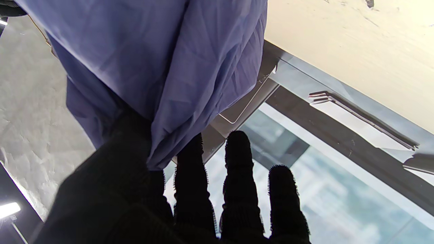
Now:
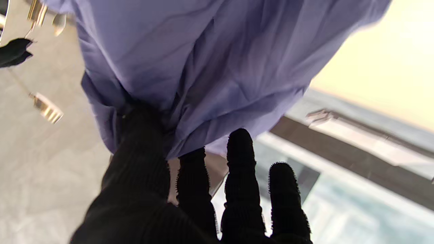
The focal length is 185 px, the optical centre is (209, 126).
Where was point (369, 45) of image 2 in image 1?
[371, 41]
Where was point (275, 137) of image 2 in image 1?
[275, 111]
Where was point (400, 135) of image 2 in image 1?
[387, 123]
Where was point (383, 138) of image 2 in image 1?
[369, 125]
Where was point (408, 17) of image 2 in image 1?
[403, 26]
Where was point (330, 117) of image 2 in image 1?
[328, 100]
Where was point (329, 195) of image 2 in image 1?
[312, 164]
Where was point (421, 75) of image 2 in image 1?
[409, 74]
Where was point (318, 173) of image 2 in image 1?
[308, 145]
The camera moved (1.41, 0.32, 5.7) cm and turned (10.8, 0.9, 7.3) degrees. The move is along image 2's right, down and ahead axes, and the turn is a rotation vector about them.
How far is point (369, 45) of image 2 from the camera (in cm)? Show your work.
In image 1: (371, 41)
Lens distortion: small
With the camera's turn undone = (371, 41) rotated by (-10.8, -0.9, -7.3) degrees = (346, 63)
Parallax in x = 346 - 369 = -23 px
Pixels from centre = 346 - 209 = 137 px
Depth = (focal length * move right - pixels from centre * move ahead) / parallax = (185 * 1.41 - 137 * 5.7) / (-23) = (260.85 - 780.9) / (-23) = -520.05 / (-23) = 22.6 cm
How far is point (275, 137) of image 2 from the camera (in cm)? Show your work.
In image 1: (275, 111)
Lens distortion: small
With the camera's turn undone = (275, 111) rotated by (-10.8, -0.9, -7.3) degrees = (271, 138)
Parallax in x = 271 - 275 = -4 px, too small to triangulate
Estimated depth ~ 46.1 cm
